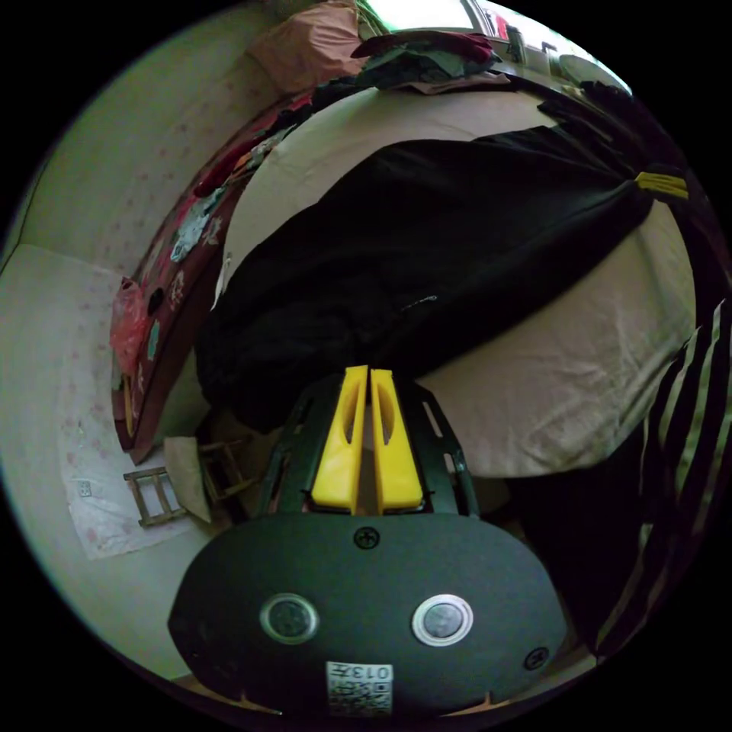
which is nearer, the spot at <460, 354> or the spot at <187, 402>

The spot at <460, 354>

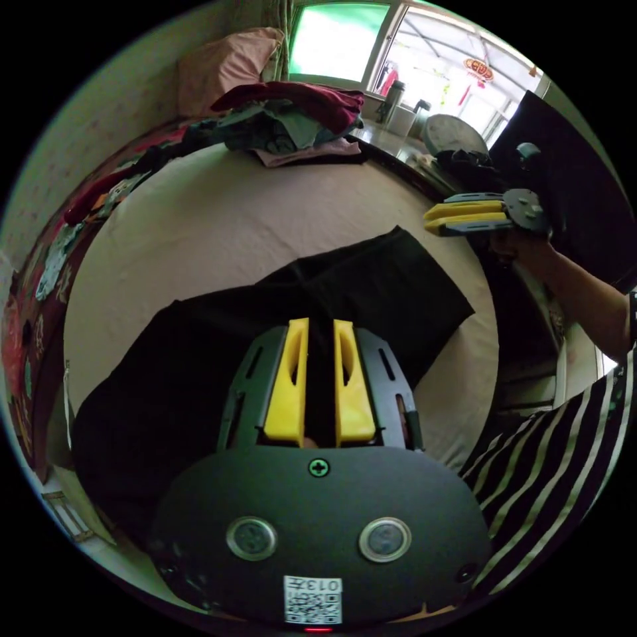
which is nearer, the spot at <300, 210> or the spot at <229, 312>

The spot at <229, 312>

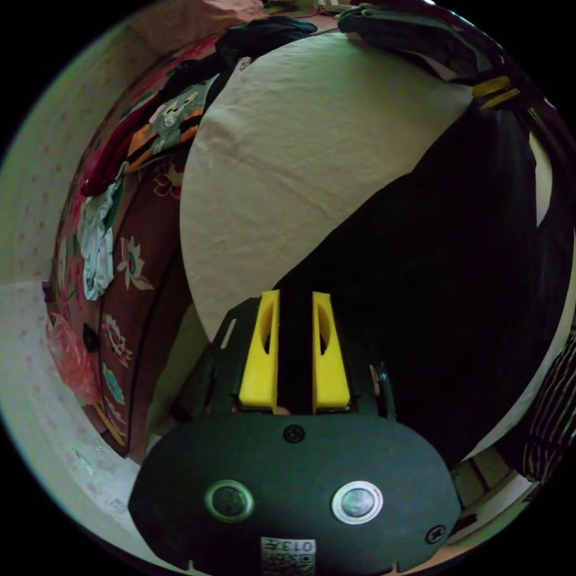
which is nearer, the spot at <150, 351> or the spot at <195, 207>

The spot at <195, 207>

